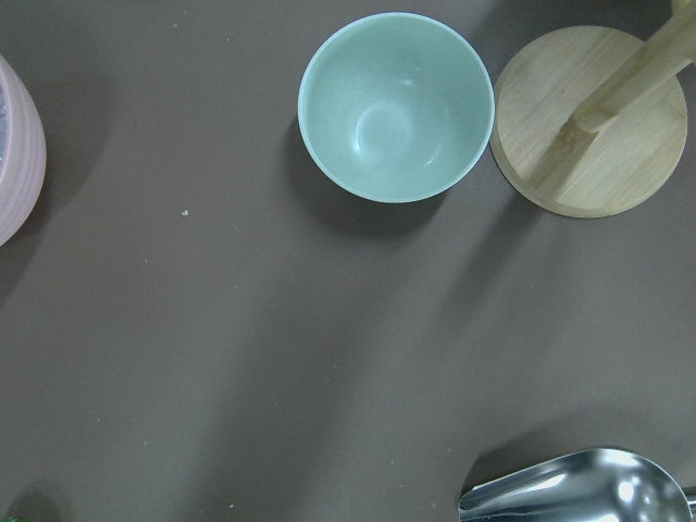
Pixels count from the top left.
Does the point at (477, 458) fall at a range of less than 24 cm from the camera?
No.
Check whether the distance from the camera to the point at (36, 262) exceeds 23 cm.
Yes.
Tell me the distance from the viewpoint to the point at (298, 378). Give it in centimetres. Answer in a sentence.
In this image, the depth of the point at (298, 378) is roughly 38.8 cm.
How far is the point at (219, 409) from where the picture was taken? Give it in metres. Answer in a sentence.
In camera coordinates, the point at (219, 409) has a depth of 0.388 m.
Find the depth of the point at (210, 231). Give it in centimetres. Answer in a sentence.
The range from the camera to the point at (210, 231) is 40.0 cm.
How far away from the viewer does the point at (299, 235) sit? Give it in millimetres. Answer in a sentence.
The estimated depth of the point at (299, 235) from the camera is 397 mm.
